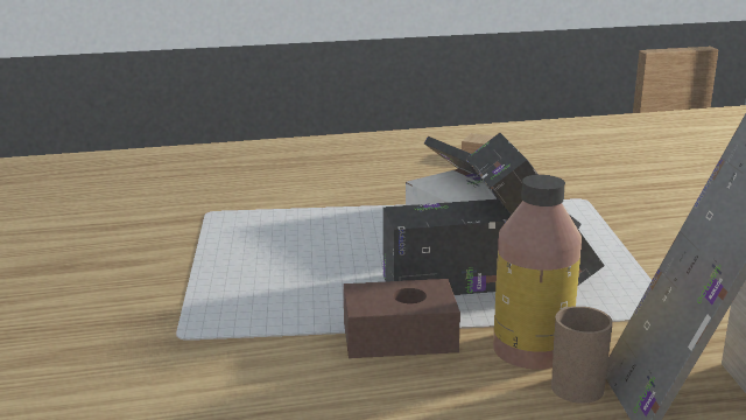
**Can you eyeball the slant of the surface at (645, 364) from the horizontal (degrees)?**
67°

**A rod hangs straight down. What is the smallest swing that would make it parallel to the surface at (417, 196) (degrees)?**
1°

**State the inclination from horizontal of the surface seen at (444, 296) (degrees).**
0°

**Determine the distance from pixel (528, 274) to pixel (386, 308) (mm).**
111 mm

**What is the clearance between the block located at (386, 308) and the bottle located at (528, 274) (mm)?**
28 mm

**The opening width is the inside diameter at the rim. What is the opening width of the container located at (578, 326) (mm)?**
35 mm

